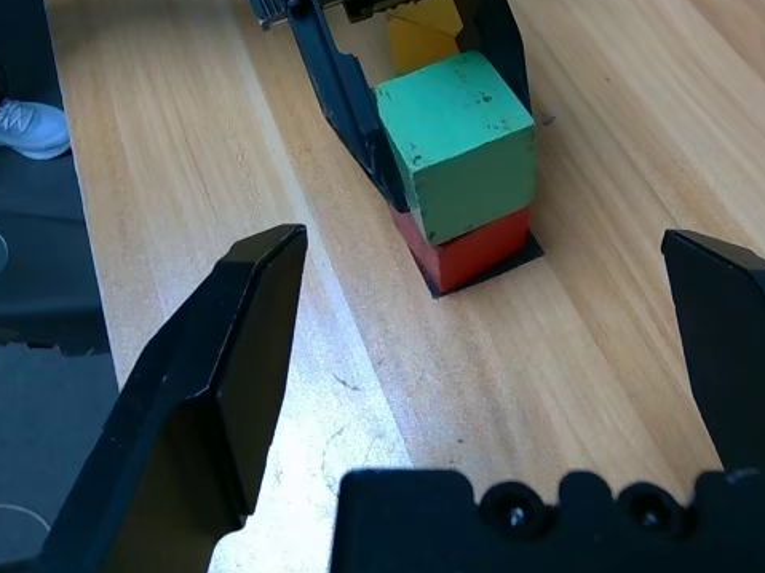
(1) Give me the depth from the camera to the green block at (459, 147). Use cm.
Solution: 18.6 cm.
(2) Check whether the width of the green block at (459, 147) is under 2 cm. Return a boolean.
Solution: False
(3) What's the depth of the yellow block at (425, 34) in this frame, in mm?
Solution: 272 mm.
